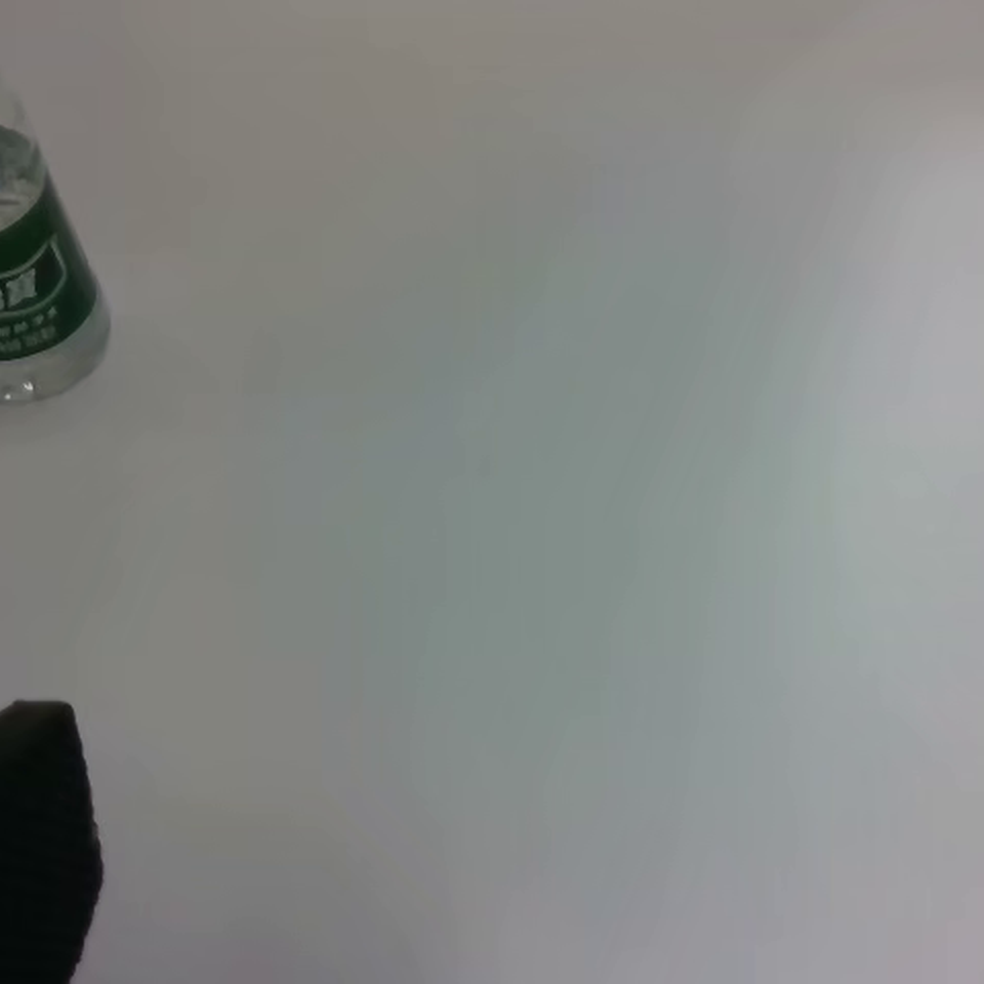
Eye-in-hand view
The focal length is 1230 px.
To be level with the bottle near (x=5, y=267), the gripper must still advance 0.284 m.
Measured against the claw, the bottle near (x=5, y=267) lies left.
